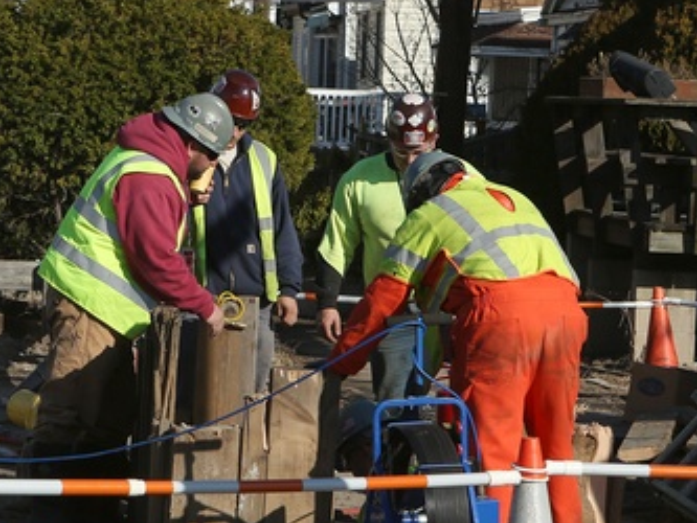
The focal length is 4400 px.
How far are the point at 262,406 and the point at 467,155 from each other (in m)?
26.7

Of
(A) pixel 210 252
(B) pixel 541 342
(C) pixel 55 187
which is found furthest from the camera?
(C) pixel 55 187

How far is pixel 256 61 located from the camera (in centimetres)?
3455

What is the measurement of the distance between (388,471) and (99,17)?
1852cm

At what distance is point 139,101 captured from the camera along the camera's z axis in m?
33.7

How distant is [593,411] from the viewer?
26420mm

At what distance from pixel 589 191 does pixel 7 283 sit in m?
4.89

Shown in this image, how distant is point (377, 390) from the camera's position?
62.4ft

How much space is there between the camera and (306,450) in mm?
17287

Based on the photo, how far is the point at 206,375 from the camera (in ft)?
55.8

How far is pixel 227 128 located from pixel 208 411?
161 cm

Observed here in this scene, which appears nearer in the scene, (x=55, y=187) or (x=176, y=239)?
(x=176, y=239)

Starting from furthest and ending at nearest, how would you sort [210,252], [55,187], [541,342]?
[55,187]
[210,252]
[541,342]

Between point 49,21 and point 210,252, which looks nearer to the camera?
point 210,252

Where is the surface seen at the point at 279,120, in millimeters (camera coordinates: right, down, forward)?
(-547, -1119, 34866)

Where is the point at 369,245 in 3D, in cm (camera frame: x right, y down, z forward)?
(10, -7, 2020)

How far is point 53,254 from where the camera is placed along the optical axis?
18.2m

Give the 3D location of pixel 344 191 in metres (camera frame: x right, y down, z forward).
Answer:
(-0.02, -0.32, 20.32)

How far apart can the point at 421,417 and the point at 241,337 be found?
42.0 inches

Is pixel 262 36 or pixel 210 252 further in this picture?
pixel 262 36

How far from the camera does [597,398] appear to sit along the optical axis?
27.8 meters

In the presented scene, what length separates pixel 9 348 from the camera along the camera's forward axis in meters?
31.6

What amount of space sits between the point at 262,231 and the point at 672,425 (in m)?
2.12
